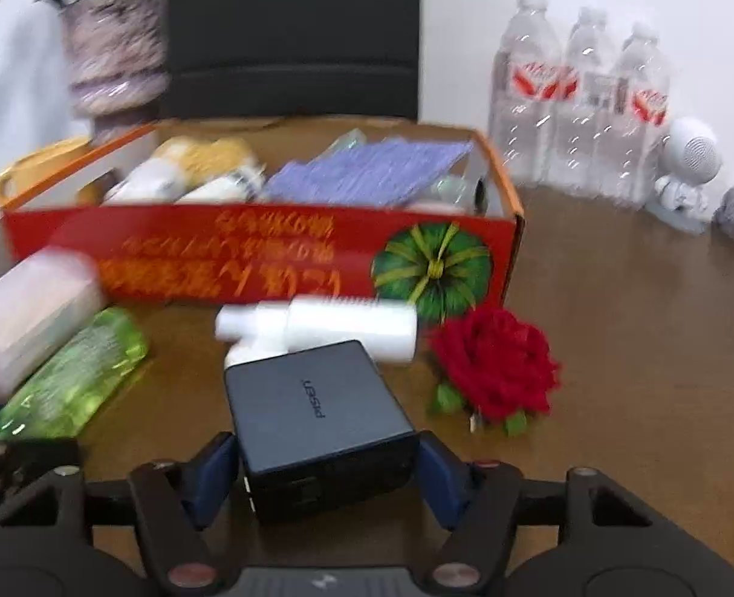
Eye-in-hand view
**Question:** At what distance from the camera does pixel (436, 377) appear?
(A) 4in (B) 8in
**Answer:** (B) 8in

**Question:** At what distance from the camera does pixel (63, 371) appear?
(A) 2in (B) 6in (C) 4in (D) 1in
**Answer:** (B) 6in

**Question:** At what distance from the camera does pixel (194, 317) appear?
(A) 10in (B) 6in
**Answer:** (A) 10in

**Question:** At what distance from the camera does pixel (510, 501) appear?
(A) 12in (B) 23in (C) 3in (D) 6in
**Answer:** (C) 3in

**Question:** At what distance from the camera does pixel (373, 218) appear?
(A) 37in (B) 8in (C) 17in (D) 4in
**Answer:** (B) 8in

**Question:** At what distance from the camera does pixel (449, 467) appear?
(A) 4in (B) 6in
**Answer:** (A) 4in

